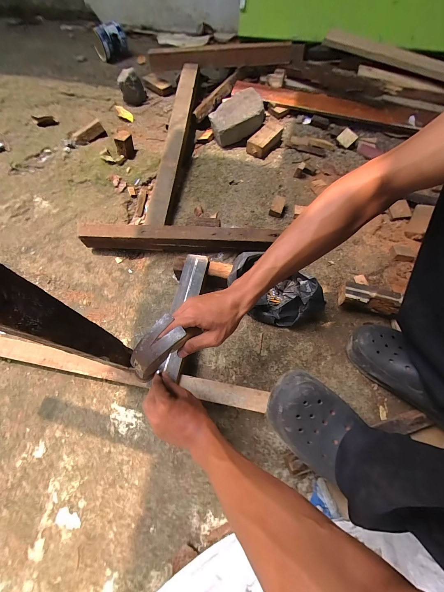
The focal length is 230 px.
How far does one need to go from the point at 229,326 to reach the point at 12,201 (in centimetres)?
84.2

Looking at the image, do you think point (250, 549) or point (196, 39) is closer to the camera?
point (250, 549)

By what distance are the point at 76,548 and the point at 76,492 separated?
7.9 cm

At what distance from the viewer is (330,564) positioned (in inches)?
6.50

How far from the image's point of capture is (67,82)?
3.284 ft

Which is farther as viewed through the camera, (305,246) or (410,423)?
(410,423)

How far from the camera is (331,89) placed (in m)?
0.93

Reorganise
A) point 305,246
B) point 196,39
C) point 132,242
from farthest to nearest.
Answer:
point 196,39 → point 132,242 → point 305,246

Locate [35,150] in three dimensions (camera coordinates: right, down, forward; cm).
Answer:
(-67.1, -52.3, 84.5)

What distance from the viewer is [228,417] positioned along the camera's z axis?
483 millimetres

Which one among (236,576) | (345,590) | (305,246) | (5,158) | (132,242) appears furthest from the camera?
(5,158)

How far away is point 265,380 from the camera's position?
512 millimetres

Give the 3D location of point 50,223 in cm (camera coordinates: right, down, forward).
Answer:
(-50.6, -21.4, 69.3)

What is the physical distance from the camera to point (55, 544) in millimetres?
408

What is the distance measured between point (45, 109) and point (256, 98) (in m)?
0.80

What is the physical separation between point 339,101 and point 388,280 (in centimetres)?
77.8

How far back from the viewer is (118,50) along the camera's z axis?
100.6 centimetres

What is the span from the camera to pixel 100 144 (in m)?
0.84

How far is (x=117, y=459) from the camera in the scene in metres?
0.46

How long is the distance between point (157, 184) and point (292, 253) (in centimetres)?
54.8

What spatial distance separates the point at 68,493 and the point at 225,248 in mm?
606

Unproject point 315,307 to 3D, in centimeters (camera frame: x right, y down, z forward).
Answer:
(20.1, 2.5, 50.8)

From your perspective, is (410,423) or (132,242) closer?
(410,423)
